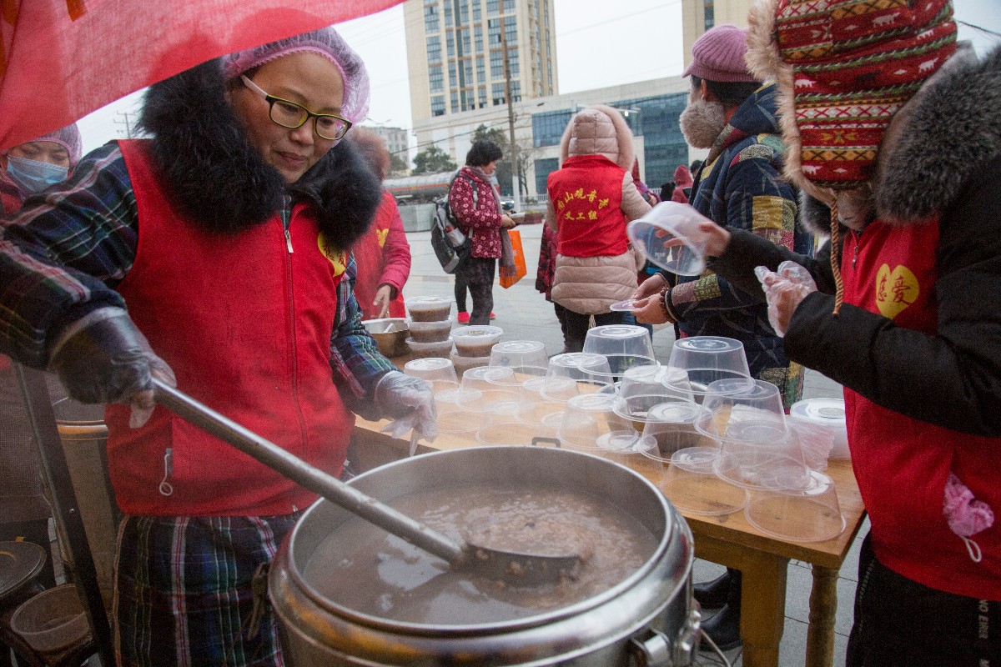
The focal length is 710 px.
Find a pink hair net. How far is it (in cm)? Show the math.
Position in the image: (320, 47)
Endpoints: (223, 56), (367, 79)
Size in the image = sqrt((367 - 223)^2 + (79 - 56)^2) = 146 px
Real size ≈ 19.5 cm
Distance = focal length * real size / size in the image = 710 * 19.5 / 146 = 94.8 cm
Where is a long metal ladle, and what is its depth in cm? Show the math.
Position in the image: (369, 505)
Endpoints: (156, 400), (559, 580)
Size in the image = sqrt((559 - 156)^2 + (580 - 400)^2) = 441 px
Real size ≈ 44.9 cm
Distance = focal length * real size / size in the image = 710 * 44.9 / 441 = 72.3 cm
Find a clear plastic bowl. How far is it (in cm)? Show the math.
Position in the image: (797, 511)
Endpoints: (744, 513), (840, 510)
Size in the image = sqrt((840 - 744)^2 + (513 - 510)^2) = 96 px
Real size ≈ 15.0 cm
Distance = focal length * real size / size in the image = 710 * 15.0 / 96 = 110.9 cm
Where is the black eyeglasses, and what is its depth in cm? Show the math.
Position in the image: (300, 115)
Endpoints: (240, 78), (346, 133)
Size in the image = sqrt((346 - 240)^2 + (133 - 78)^2) = 119 px
Real size ≈ 15.8 cm
Distance = focal length * real size / size in the image = 710 * 15.8 / 119 = 94.3 cm
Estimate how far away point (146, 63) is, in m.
0.758
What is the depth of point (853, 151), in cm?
90.3
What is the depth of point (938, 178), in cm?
80.8
